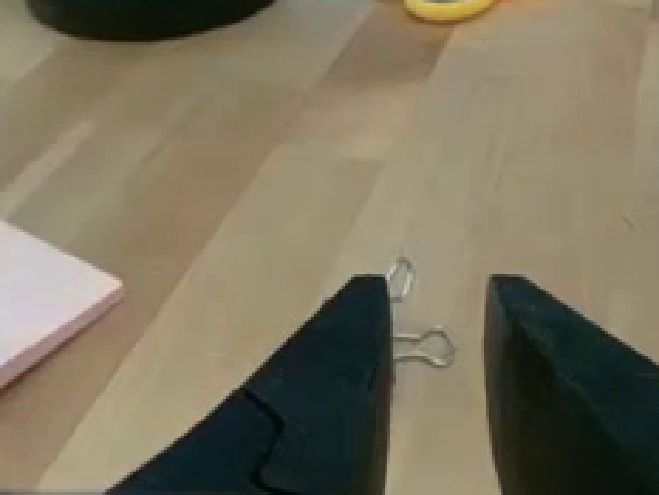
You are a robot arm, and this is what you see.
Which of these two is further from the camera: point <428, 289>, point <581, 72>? Point <581, 72>
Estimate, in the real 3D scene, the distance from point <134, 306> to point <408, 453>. 11.1 cm
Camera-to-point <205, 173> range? 37.9 cm
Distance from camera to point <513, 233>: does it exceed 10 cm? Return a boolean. True
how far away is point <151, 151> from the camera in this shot 39.4 cm
